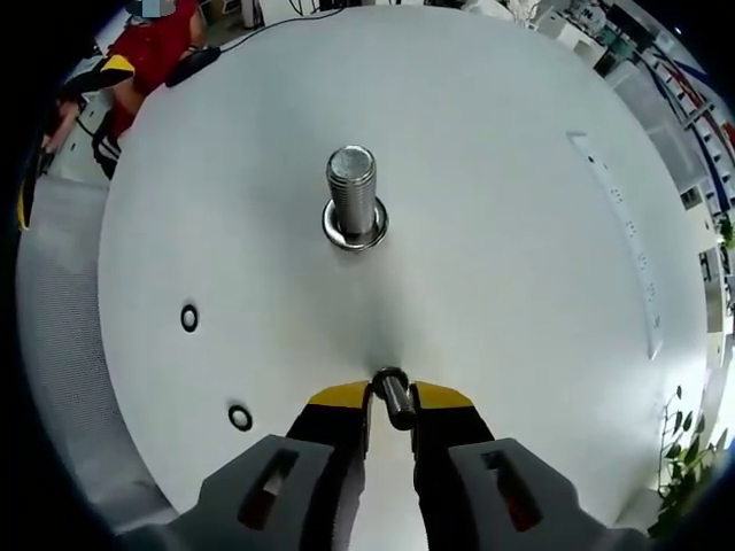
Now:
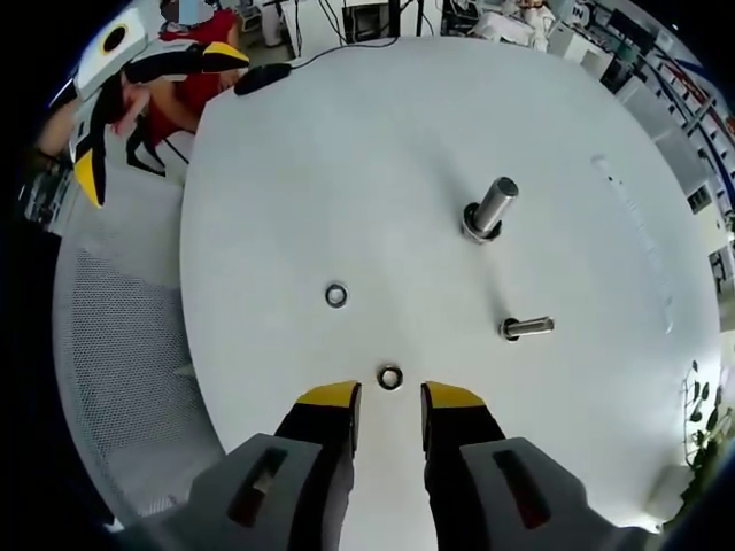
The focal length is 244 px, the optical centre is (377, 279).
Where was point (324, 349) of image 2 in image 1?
[183, 373]
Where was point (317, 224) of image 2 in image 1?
[184, 231]
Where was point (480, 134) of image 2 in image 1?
[403, 100]
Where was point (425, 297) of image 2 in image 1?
[275, 326]
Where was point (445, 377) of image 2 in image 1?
hidden
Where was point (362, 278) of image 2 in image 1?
[212, 297]
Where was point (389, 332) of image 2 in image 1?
[237, 364]
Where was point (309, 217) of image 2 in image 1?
[179, 223]
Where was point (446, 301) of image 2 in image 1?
[301, 333]
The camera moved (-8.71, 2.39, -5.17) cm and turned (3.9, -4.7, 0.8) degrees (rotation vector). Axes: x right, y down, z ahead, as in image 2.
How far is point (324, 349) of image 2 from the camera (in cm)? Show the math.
Match in image 1: (183, 373)
Lens distortion: too large to triangulate
Estimated depth ≈ 18.3 cm
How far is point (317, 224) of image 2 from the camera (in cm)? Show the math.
Match in image 1: (184, 231)
Lens distortion: too large to triangulate
Estimated depth ≈ 21.2 cm
